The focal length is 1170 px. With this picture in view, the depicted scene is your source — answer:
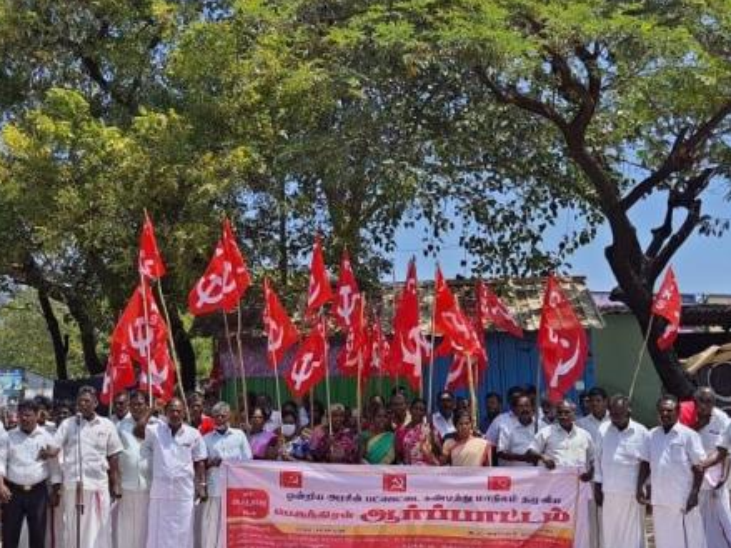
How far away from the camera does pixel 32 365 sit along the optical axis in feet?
159

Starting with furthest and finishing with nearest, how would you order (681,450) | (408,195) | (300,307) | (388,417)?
(300,307) > (408,195) > (388,417) > (681,450)

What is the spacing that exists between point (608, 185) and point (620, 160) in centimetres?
223

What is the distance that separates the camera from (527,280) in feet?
53.0

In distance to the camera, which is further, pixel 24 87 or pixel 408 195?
pixel 24 87

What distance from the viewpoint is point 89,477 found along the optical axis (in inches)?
363

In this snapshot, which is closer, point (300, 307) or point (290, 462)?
point (290, 462)

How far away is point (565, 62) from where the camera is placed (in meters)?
13.2

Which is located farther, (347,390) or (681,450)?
(347,390)

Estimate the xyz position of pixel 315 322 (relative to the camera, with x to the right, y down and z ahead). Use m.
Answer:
(-0.51, 0.49, 11.95)

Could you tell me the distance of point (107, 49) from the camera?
16.4 m

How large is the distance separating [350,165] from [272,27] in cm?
224

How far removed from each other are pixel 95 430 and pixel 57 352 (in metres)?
13.7

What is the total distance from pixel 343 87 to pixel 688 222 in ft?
17.5

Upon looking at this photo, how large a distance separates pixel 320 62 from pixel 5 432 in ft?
21.4

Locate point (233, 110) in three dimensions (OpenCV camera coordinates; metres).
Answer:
(-1.70, -2.11, 15.03)

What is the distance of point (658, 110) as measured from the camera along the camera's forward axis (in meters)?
14.8

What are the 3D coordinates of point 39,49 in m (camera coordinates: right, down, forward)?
(-4.64, -3.20, 16.47)

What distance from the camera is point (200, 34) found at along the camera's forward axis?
14919mm

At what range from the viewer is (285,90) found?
1481 cm

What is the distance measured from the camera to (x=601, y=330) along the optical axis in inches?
821

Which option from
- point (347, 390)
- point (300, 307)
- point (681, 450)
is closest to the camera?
point (681, 450)

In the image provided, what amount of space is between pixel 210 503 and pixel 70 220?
18.7 ft
